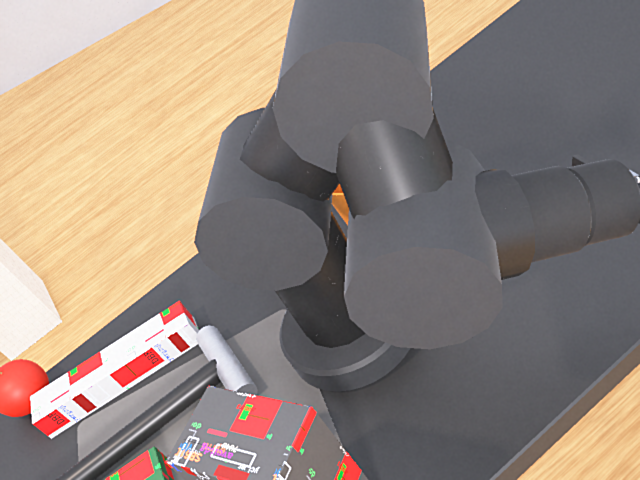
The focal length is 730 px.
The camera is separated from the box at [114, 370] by 32.0 in.
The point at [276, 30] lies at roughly 113.5 in from the camera.
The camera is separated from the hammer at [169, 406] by 29.8 in.
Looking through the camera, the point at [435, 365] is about 26.9 in away.
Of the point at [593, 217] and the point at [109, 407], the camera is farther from the point at [109, 407].
